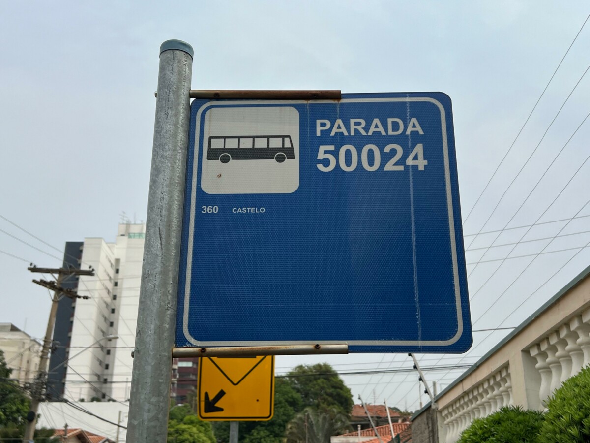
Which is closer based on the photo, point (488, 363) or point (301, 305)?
point (301, 305)

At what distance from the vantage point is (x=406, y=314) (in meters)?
2.39

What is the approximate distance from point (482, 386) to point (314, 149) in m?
5.45

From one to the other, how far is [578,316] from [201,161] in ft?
10.8

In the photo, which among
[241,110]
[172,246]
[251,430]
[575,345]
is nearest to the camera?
[172,246]

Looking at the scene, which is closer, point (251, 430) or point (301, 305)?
point (301, 305)

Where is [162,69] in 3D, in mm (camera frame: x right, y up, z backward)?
(-555, 632, -2584)

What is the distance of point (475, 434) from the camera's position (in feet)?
16.9

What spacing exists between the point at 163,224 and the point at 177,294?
0.27 m

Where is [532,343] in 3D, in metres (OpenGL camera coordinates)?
(2.08, -1.06, -5.41)

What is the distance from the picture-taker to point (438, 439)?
10188mm

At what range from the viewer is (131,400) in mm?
2064

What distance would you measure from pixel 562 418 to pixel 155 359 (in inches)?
95.3

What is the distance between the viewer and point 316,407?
59688mm

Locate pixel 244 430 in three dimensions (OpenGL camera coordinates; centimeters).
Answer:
(-464, -1906, -5647)

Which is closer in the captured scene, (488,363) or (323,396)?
(488,363)

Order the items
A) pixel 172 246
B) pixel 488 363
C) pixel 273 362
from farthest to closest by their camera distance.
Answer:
1. pixel 488 363
2. pixel 273 362
3. pixel 172 246

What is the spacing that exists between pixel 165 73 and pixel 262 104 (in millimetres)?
445

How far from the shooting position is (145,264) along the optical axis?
2.26 meters

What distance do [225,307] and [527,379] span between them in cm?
404

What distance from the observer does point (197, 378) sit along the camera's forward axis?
17.7 feet

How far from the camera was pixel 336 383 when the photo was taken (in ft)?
205

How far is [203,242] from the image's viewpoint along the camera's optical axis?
250 centimetres
